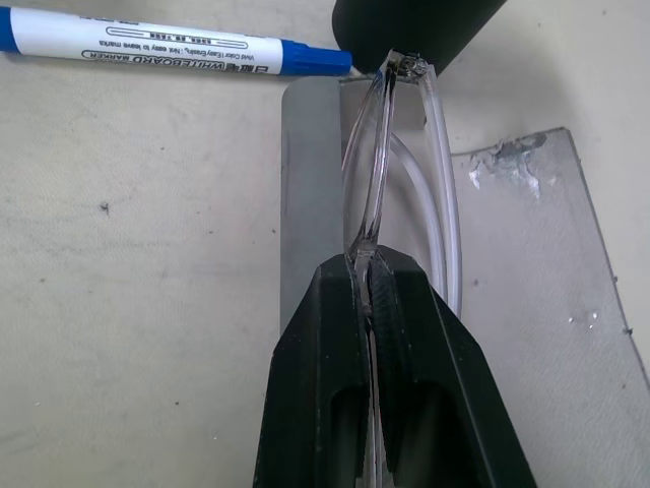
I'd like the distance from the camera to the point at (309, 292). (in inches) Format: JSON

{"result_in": 3.0}

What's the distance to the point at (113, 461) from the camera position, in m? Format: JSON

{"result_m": 0.101}

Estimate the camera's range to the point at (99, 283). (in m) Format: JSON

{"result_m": 0.116}

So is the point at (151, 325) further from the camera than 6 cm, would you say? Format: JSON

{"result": true}

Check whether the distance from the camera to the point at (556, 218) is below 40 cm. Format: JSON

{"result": true}

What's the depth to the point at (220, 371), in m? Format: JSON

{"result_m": 0.117}

